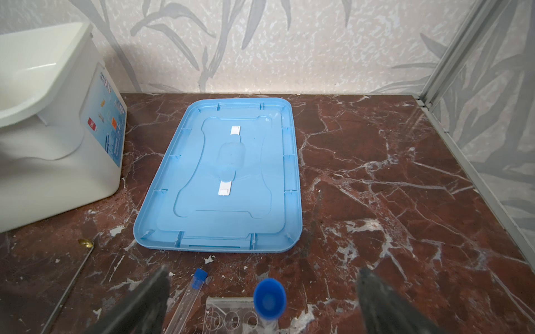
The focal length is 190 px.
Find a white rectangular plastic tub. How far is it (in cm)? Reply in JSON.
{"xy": [60, 169], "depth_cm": 25.3}
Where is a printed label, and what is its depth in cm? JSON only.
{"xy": [103, 110], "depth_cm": 34.2}
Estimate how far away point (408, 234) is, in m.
0.264
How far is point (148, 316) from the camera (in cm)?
7.8
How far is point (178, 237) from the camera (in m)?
0.272
